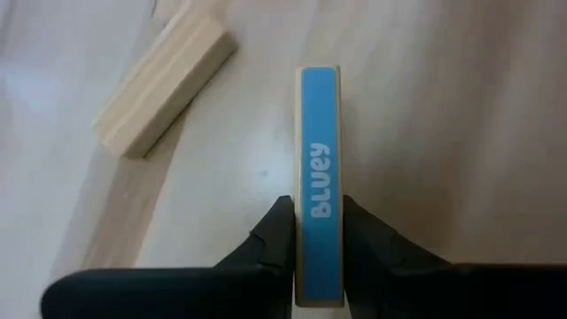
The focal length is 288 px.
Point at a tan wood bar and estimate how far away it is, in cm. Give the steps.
Pixel: (164, 80)
Opposite edges: (109, 150), (215, 19)
Size in the image = sqrt((215 - 109)^2 + (150 - 19)^2) = 169 px
Physical size: about 7.5 cm
Distance = focal length * physical size / size in the image = 288 * 7.5 / 169 = 12.8 cm
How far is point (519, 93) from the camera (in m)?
0.114
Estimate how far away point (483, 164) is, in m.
0.114
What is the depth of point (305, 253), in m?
0.080
